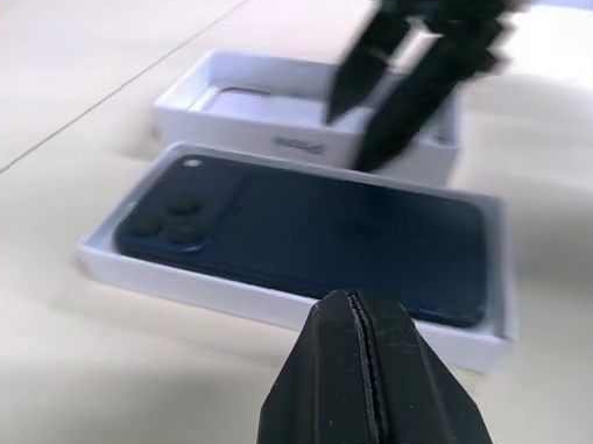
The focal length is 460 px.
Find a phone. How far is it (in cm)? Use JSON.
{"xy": [226, 238], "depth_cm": 19.3}
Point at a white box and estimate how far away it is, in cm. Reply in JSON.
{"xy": [241, 101], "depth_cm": 31.8}
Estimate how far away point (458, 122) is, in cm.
26.4
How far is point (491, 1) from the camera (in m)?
0.191
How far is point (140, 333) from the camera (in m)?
0.180
